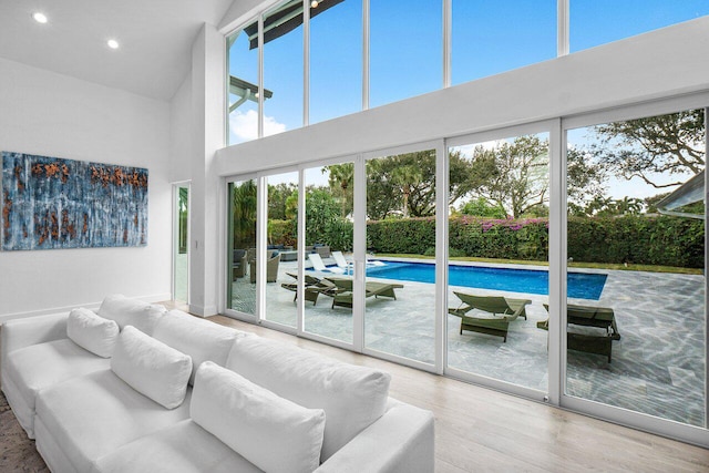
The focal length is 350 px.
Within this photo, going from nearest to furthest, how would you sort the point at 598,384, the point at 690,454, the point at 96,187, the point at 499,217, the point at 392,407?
the point at 392,407, the point at 690,454, the point at 598,384, the point at 499,217, the point at 96,187

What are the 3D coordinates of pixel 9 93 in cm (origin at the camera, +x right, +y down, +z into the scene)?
(-467, -193, 477)

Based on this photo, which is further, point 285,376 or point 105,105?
point 105,105

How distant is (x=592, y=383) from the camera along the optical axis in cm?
253

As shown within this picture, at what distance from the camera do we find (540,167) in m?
2.80

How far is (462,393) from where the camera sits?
2.86 metres

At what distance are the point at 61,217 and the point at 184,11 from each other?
3.47 metres

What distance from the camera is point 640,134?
7.88ft

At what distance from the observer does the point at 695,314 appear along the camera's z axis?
7.26ft

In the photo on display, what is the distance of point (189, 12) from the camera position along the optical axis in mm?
5102

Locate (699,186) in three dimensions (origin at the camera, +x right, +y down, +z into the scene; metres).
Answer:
(2.17, -0.31, 2.21)

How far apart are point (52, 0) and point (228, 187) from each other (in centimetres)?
301

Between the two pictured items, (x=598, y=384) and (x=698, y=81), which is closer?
(x=698, y=81)

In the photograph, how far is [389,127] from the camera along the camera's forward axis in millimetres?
3521

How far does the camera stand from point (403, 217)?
3533 millimetres

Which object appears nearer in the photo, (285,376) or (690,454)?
(285,376)

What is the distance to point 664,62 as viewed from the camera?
2199 mm

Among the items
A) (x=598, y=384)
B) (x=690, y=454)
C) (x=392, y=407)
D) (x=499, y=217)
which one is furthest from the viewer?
(x=499, y=217)

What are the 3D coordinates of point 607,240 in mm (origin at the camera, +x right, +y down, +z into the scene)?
(1790, 31, 2494)

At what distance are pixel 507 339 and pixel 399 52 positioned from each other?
9.71ft

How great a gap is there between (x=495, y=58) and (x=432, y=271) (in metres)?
1.94

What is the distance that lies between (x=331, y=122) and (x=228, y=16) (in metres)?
2.91

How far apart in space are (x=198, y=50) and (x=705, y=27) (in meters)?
5.86
